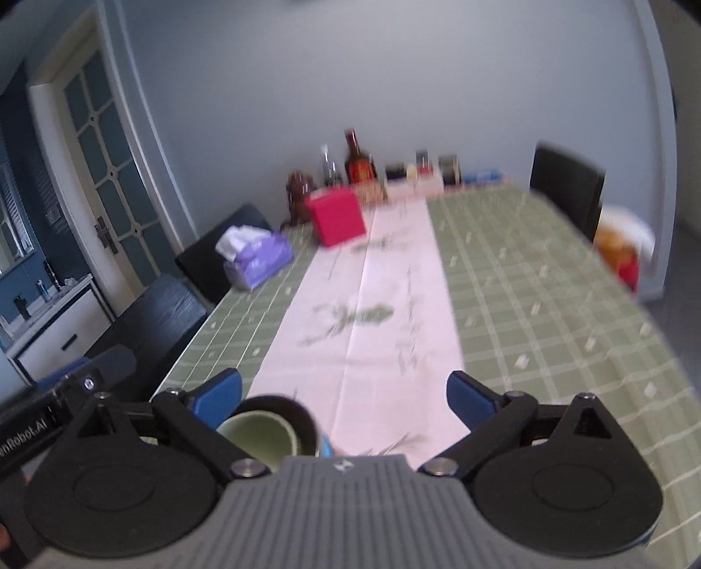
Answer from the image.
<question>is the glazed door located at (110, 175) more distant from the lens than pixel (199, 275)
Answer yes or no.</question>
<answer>Yes.</answer>
